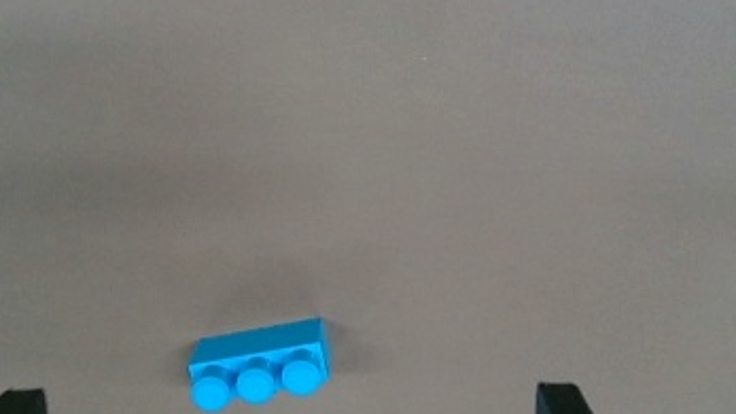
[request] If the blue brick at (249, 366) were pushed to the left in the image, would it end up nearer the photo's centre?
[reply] No
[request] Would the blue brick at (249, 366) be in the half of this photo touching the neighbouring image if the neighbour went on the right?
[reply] No
